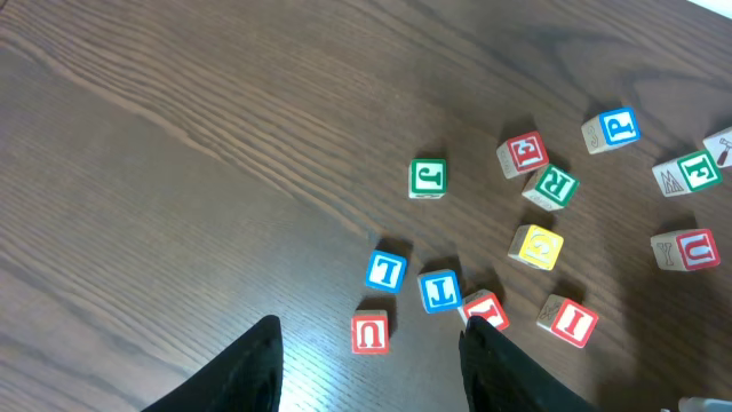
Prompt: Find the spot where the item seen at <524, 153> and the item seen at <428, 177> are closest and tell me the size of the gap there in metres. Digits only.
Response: 0.053

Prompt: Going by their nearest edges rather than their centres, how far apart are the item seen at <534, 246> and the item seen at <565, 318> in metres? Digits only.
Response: 0.027

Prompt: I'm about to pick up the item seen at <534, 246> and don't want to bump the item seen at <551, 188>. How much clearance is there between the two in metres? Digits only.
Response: 0.022

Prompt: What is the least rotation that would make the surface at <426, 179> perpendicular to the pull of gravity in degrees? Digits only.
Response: 1

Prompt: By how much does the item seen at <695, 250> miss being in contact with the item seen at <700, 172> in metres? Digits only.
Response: 0.033

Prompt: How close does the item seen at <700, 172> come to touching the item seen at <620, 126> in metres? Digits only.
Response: 0.037

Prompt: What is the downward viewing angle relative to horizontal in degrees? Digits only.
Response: 83

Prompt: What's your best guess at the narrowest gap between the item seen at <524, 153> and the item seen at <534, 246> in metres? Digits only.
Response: 0.044

